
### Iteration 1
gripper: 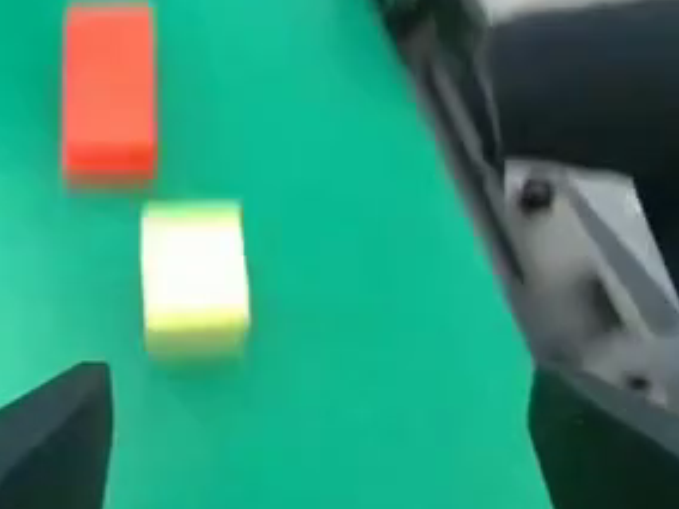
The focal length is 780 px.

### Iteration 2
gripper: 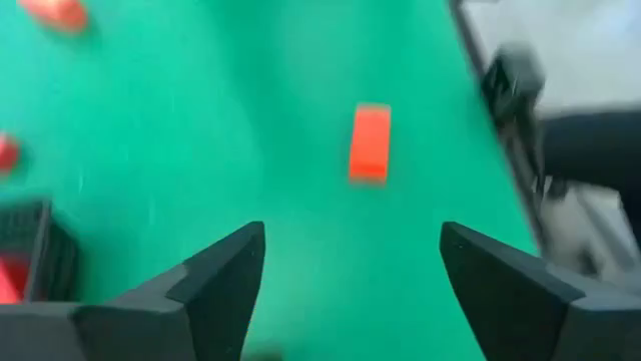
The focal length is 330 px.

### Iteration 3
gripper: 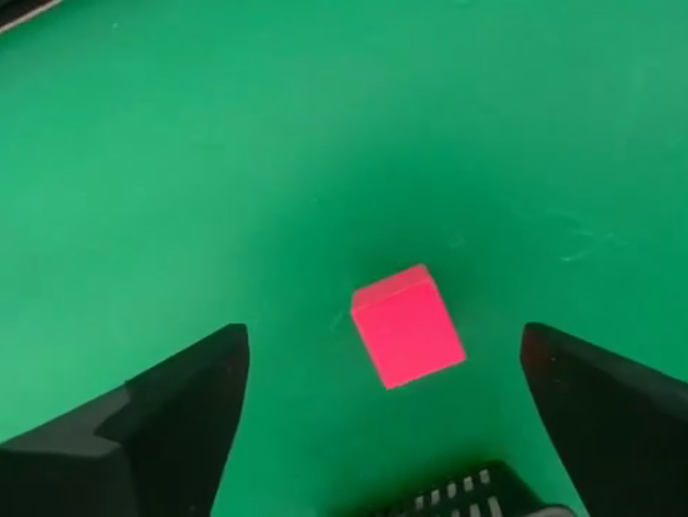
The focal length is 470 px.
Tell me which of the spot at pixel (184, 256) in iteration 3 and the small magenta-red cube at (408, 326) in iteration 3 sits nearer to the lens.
The small magenta-red cube at (408, 326) in iteration 3
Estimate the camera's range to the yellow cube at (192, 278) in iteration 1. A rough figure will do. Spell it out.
Twenty-three centimetres
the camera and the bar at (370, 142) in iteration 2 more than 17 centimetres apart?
Yes
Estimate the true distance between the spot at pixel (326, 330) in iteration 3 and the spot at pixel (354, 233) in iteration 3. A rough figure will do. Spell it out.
Four centimetres
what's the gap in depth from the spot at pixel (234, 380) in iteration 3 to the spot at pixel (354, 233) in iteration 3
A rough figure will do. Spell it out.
Nine centimetres
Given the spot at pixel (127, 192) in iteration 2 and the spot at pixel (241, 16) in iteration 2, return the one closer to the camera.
The spot at pixel (127, 192) in iteration 2
